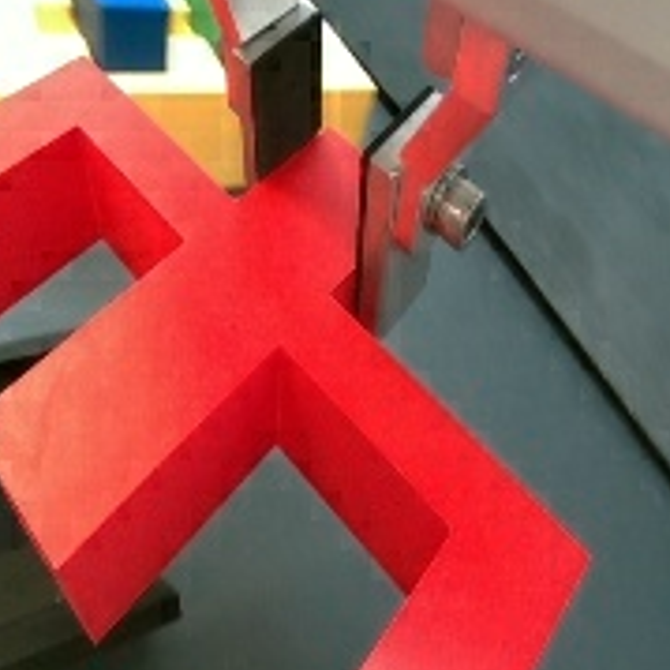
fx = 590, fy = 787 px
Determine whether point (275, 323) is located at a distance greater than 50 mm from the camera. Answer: yes
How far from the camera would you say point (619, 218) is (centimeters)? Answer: ~37.2 cm
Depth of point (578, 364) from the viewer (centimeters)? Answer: ~36.5 cm
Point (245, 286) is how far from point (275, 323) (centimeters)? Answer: ~1.0 cm
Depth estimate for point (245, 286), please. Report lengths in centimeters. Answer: ~13.0 cm
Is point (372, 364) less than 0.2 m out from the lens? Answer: yes
